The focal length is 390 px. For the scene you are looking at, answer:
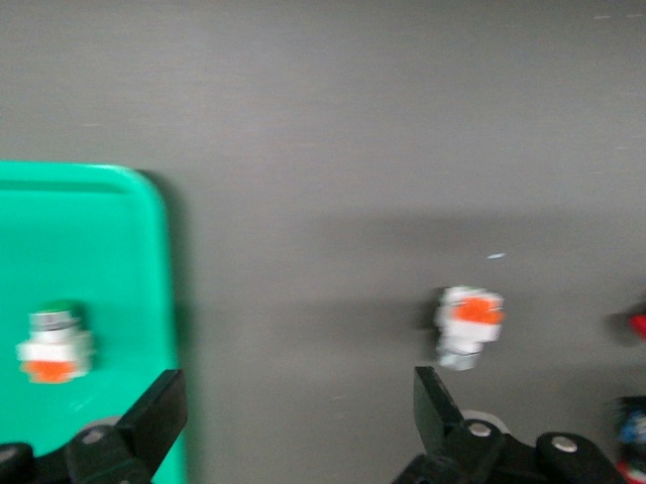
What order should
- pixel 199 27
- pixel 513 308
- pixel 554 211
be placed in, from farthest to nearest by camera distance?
pixel 513 308 → pixel 554 211 → pixel 199 27

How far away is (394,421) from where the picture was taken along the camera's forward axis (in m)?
0.361

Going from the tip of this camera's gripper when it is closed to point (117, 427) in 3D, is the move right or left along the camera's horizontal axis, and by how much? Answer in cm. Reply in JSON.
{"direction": "left", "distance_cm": 5.1}

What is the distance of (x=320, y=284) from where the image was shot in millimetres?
329

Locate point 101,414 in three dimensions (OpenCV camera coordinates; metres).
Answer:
(-0.208, 0.157, 0.360)

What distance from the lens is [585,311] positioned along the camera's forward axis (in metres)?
0.333

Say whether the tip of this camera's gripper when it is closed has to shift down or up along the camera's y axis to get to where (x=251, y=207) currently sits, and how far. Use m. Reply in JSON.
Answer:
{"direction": "up", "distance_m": 0.094}

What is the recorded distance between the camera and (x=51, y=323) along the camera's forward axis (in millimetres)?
311

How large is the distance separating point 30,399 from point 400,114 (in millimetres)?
412

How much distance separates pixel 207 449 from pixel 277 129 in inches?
11.83

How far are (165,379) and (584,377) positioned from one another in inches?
14.38

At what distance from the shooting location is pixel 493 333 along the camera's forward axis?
308 mm

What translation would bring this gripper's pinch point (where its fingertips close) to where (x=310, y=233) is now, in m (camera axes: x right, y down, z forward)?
(-0.002, -0.073, 0.155)

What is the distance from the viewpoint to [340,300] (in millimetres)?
333

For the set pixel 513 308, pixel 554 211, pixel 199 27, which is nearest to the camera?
pixel 199 27

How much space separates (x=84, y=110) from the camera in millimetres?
297

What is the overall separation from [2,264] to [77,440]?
304 mm

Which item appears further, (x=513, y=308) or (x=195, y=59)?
(x=513, y=308)

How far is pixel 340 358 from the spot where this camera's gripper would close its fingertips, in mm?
186

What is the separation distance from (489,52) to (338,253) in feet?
0.618

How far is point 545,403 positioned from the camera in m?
0.355

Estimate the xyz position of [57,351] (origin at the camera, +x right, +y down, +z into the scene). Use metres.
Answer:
(-0.217, 0.085, 0.312)

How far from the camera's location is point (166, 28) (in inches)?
11.15

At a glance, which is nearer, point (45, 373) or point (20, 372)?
point (45, 373)

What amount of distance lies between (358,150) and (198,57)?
0.138 metres

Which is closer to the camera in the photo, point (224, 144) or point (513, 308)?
point (224, 144)

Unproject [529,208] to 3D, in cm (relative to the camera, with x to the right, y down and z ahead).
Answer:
(16.4, -3.1, 31.3)
